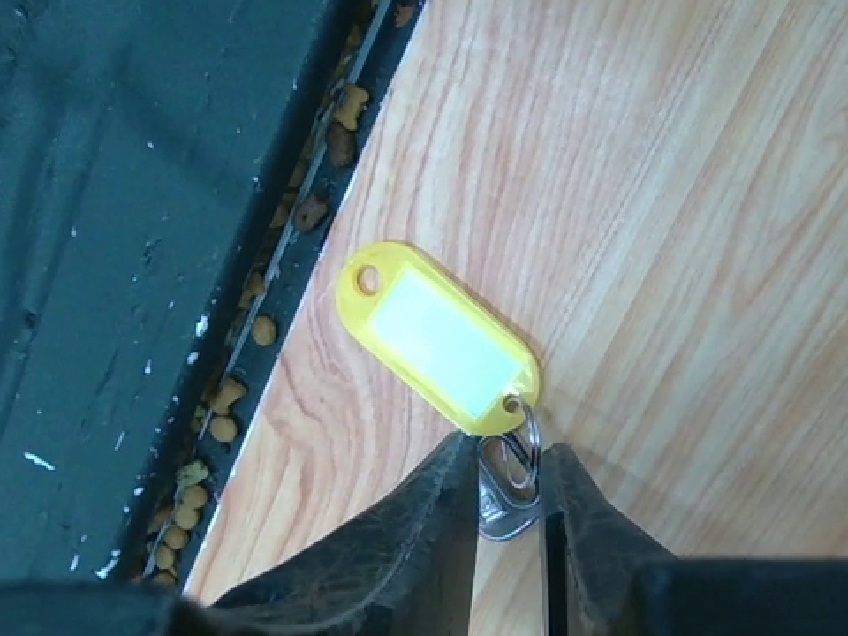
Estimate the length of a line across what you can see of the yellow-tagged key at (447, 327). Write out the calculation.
True span ≈ 2.3 cm
Opposite edges: (403, 378), (473, 298)
Span in pixels = √((473 - 403)² + (378 - 298)²) = 106 px
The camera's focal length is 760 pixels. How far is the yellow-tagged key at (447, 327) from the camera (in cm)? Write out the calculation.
Depth = focal length · true span / span in pixels = 760 · 2.3 / 106 = 16.5 cm
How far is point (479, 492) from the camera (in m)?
0.160
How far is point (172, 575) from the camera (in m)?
0.189
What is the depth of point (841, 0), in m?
0.130
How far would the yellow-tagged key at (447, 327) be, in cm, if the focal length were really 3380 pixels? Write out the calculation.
Depth = focal length · true span / span in pixels = 3380 · 2.3 / 106 = 73.3 cm
